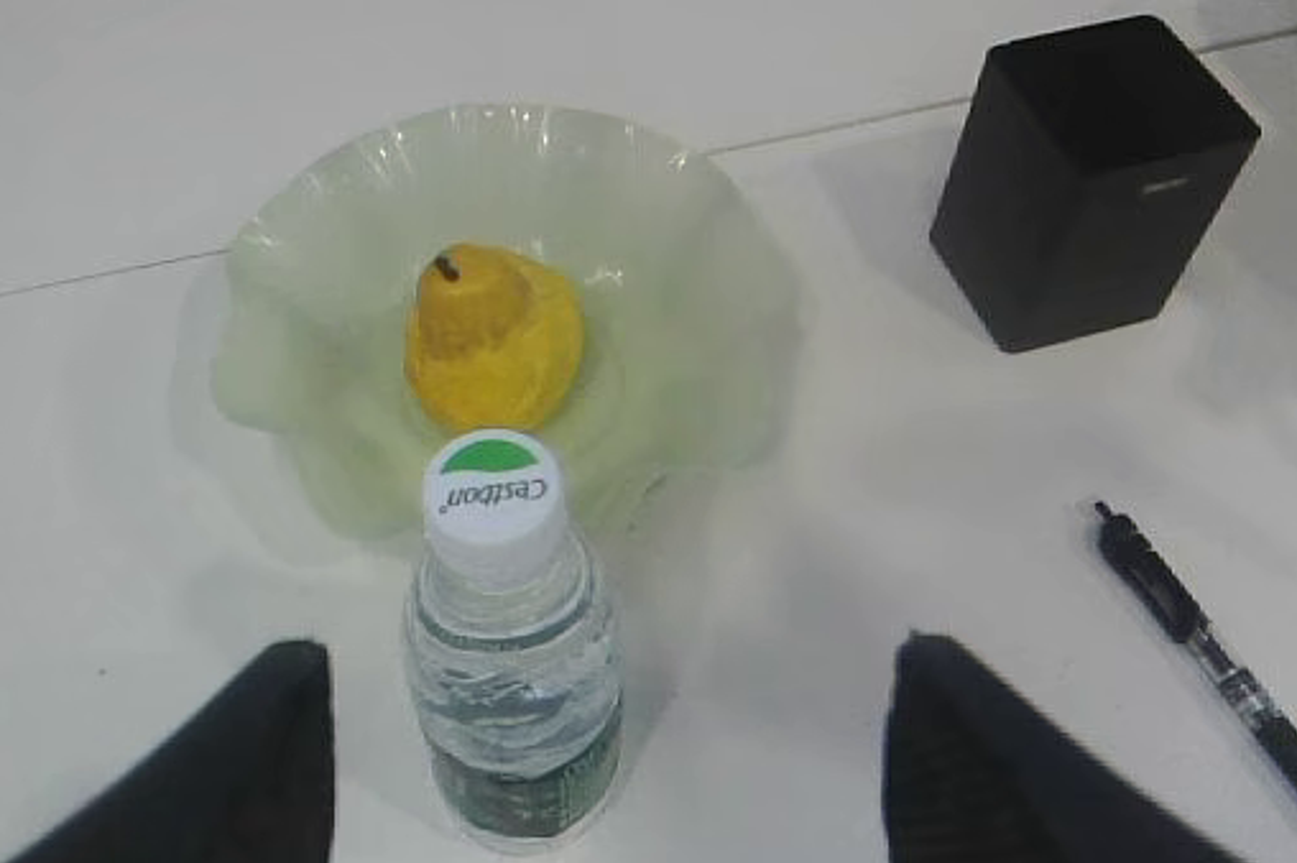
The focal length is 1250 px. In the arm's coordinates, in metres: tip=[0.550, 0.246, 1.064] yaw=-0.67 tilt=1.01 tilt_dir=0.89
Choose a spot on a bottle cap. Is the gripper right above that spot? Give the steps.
Bottle cap: at (496, 504)
Going straight down, the gripper lands: below the image
Error right in the image ≈ -0.020 m
Error up in the image ≈ 0.096 m
Image right, in the arm's axes = (cos(yaw), sin(yaw)) = (cos(-0.67), sin(-0.67)) = (0.784, -0.621)
Image up, in the arm's axes = (-sin(yaw), cos(yaw)) = (0.621, 0.784)
Move = error right × image right + error up × image up = -0.020 × (0.784, -0.621) + 0.096 × (0.621, 0.784) = (0.044, 0.088) m
Goal = tip + move = (0.550, 0.246) + (0.044, 0.088) = (0.594, 0.334) m
Length of the move = √(0.044² + 0.088²) = 0.098 m
Lined up (within 0.02 m)? 0.098 ≥ 0.02, so no
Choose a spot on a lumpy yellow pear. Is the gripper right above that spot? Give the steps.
Lumpy yellow pear: at (496, 325)
Going straight down, the gripper lands: below the image
Error right in the image ≈ -0.032 m
Error up in the image ≈ 0.238 m
Image right, in the arm's axes = (cos(yaw), sin(yaw)) = (cos(-0.67), sin(-0.67)) = (0.784, -0.621)
Image up, in the arm's axes = (-sin(yaw), cos(yaw)) = (0.621, 0.784)
Move = error right × image right + error up × image up = -0.032 × (0.784, -0.621) + 0.238 × (0.621, 0.784) = (0.123, 0.206) m
Goal = tip + move = (0.550, 0.246) + (0.123, 0.206) = (0.673, 0.452) m
Length of the move = √(0.123² + 0.206²) = 0.240 m
Lined up (within 0.02 m)? 0.240 ≥ 0.02, so no
